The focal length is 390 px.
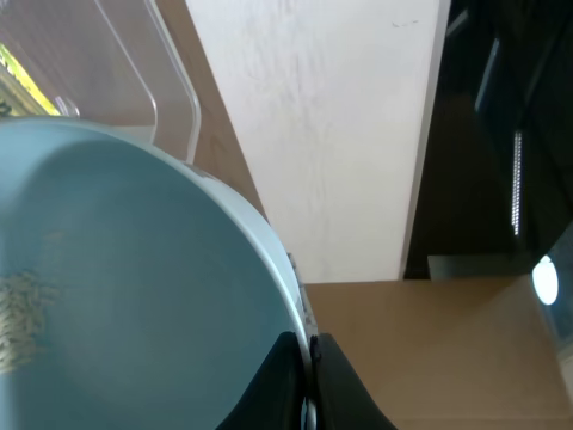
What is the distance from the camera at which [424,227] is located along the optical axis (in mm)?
1199

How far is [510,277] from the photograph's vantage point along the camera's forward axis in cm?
119.5

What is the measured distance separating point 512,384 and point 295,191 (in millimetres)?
808

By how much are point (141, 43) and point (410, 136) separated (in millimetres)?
568

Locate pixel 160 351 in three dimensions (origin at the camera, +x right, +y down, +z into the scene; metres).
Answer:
(-0.046, 0.050, 0.144)

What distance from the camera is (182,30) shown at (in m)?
0.52

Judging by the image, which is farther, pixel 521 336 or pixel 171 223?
pixel 521 336

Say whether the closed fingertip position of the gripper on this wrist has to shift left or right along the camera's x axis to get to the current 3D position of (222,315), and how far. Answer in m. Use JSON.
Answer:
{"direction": "left", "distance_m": 0.025}

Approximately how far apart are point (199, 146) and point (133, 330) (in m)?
0.45

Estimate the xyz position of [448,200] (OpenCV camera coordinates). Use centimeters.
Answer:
(47.1, -4.3, 110.9)

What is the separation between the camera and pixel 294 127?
2.337ft

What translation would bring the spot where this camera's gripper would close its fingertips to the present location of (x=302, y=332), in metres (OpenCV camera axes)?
(0.001, -0.008, -0.010)

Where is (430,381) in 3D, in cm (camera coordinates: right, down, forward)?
(40.8, 47.3, 107.8)

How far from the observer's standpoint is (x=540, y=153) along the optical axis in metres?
0.99

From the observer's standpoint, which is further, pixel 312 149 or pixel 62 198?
pixel 312 149

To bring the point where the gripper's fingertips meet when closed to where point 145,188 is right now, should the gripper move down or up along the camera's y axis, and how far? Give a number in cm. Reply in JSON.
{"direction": "up", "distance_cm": 4.3}

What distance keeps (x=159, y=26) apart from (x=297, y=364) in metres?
0.25

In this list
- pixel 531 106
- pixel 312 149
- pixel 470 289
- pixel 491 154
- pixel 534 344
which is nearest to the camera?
pixel 312 149

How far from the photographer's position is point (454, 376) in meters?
1.07

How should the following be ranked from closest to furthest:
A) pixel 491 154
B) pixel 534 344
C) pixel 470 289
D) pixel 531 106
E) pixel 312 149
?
pixel 312 149
pixel 531 106
pixel 491 154
pixel 534 344
pixel 470 289

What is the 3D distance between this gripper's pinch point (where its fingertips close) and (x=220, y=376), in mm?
55

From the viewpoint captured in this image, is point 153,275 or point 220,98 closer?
point 153,275

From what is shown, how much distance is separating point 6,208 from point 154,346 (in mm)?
67

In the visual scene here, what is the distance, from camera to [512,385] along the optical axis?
103.1 centimetres

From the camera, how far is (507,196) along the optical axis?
1.10 metres

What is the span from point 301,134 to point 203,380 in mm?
628

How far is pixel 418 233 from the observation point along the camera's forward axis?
3.999 ft
